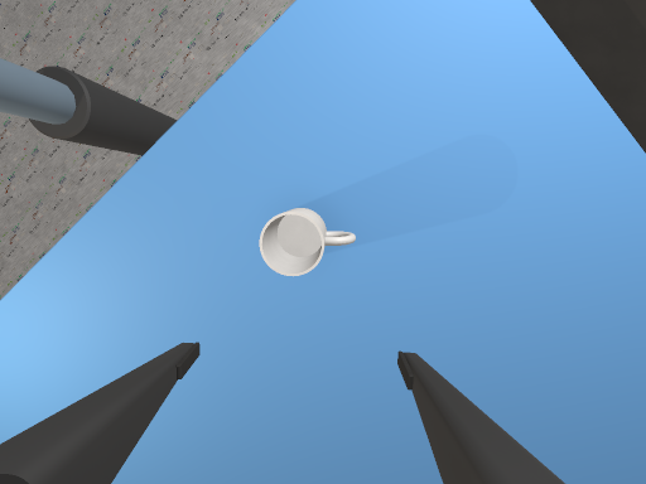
I'd like to know the distance between the point at (442, 318) and the mug at pixel (298, 241). I get 23.1 cm.
camera to the mug at pixel (298, 241) distance pls It's 44.7 cm away.
What's the camera's distance to the point at (539, 163)? That's 42.4 cm.
